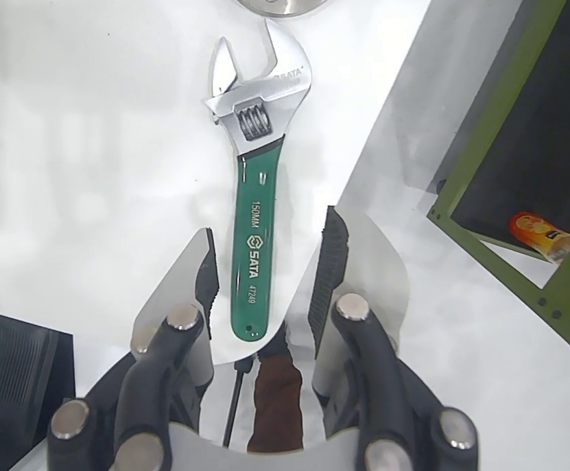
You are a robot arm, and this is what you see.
[INFO] lens-to-spot at pixel (472, 191) distance (centimeters): 70
[INFO] distance camera to the spot at pixel (209, 7) (centimeters): 12
[INFO] the spot at pixel (446, 277) depth (from camera) (centimeters): 94
